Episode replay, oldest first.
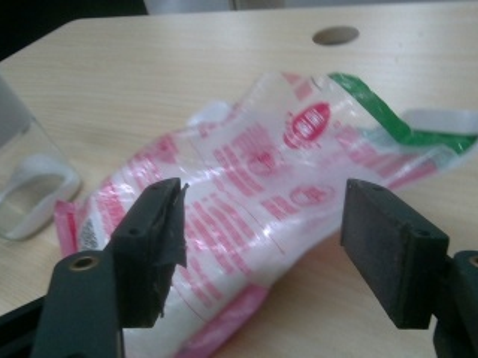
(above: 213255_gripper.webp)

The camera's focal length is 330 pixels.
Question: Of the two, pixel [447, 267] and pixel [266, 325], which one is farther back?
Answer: Pixel [266, 325].

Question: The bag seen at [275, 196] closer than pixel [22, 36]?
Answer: Yes.

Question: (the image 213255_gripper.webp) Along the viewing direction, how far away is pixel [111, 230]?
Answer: Around 158 millimetres.

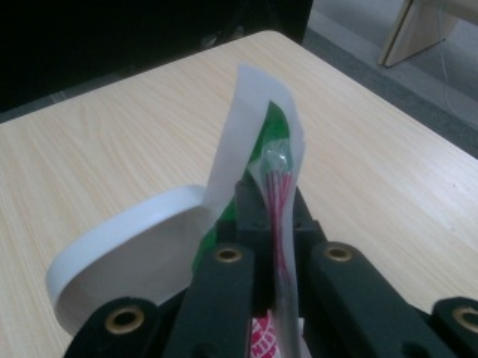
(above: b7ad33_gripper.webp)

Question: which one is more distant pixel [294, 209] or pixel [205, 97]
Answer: Pixel [205, 97].

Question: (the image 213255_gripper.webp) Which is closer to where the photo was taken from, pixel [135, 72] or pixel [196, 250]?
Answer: Pixel [196, 250].

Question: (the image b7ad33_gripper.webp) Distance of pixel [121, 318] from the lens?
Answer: Around 58 millimetres.

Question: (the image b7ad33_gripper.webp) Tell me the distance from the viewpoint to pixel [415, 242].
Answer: Around 313 millimetres.

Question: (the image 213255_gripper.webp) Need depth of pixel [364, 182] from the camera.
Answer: Around 95 millimetres.

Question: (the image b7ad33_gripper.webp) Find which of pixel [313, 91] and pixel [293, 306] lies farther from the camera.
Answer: Pixel [313, 91].

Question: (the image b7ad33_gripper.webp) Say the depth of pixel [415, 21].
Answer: Around 1482 millimetres.

